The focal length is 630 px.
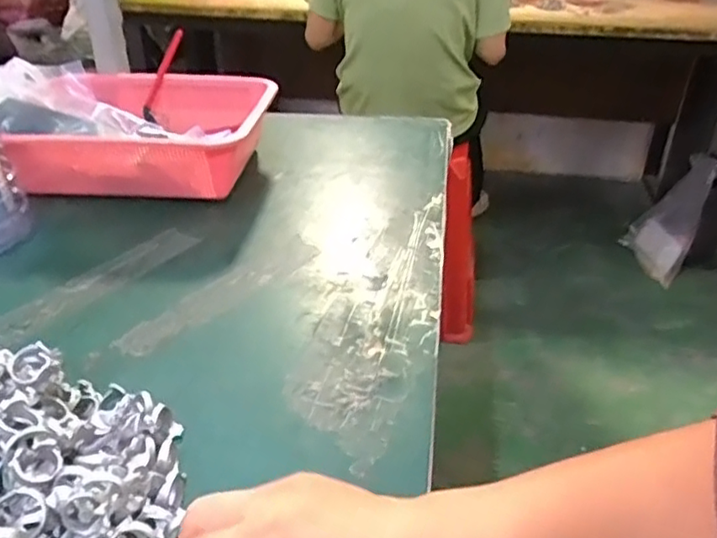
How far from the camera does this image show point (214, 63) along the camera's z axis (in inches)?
84.49

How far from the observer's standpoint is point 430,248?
583 mm

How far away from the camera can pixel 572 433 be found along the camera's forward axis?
54.16 inches

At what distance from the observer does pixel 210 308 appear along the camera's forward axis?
0.51 metres

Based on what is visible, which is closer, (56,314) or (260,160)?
(56,314)

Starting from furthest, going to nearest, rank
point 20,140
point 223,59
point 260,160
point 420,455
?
point 223,59
point 260,160
point 20,140
point 420,455

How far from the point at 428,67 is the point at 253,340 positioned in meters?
0.94

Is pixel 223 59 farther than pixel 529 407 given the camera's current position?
Yes

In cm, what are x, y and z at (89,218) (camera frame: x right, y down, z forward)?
(-27.7, -5.2, 65.1)

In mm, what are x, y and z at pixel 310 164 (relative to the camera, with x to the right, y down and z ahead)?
(-58, -127, 762)

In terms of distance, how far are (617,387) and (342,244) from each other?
111.1cm

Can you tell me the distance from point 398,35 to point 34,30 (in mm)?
1203

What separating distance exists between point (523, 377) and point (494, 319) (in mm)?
241

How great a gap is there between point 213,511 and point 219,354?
0.20 m

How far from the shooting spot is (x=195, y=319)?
1.640 feet

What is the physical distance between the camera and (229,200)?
677 millimetres

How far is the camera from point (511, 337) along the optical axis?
160.7 centimetres

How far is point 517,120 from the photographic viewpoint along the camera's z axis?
215.8 centimetres

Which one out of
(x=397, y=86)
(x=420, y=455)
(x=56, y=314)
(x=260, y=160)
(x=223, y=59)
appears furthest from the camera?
(x=223, y=59)

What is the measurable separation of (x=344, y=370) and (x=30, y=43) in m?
1.82

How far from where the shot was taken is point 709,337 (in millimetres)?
1627

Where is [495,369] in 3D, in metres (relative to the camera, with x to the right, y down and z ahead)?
(0.323, 0.236, 1.471)
